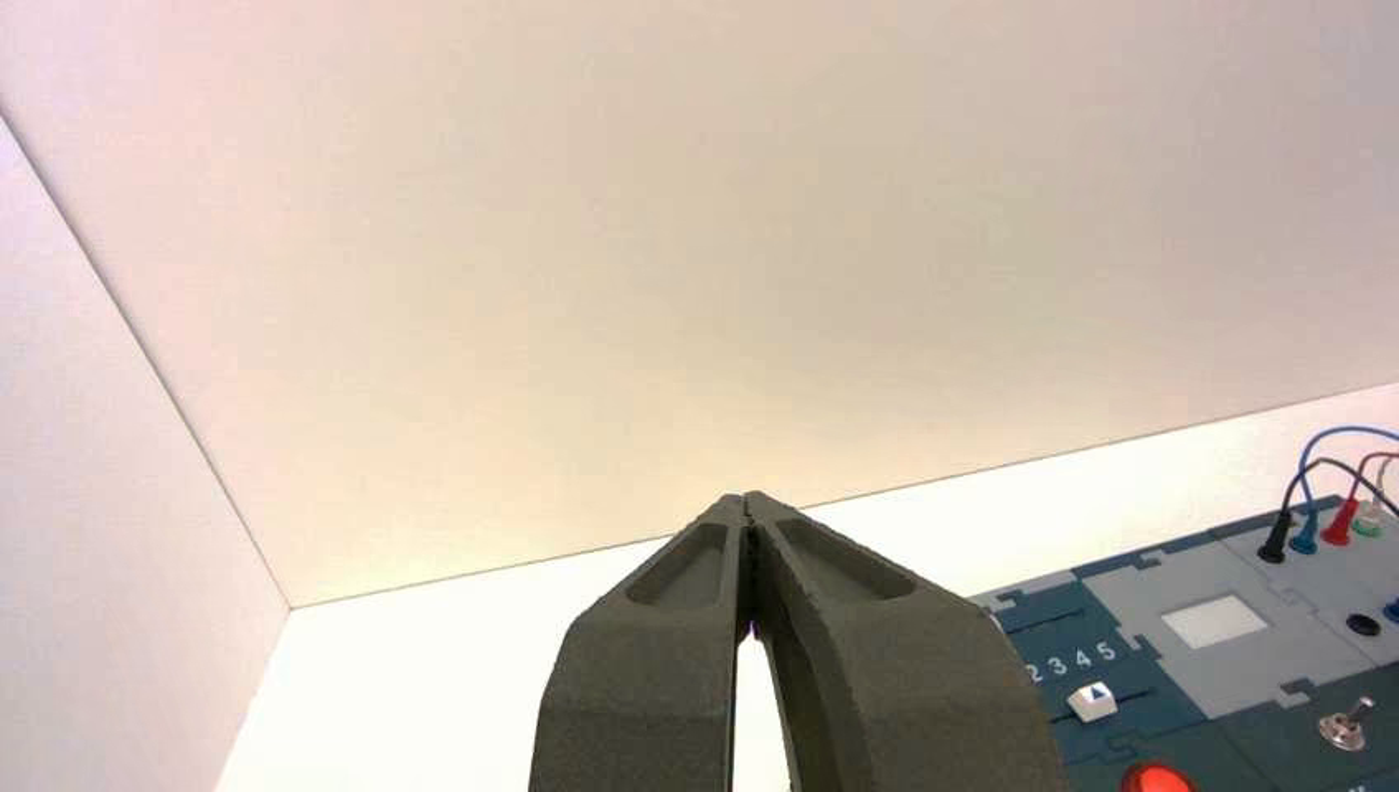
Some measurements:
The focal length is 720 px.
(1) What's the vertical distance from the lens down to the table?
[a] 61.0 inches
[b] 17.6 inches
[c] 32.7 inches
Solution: b
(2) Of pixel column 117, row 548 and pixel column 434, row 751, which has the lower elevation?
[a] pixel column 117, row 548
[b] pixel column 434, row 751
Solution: b
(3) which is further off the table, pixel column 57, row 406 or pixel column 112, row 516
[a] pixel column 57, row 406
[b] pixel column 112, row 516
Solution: a
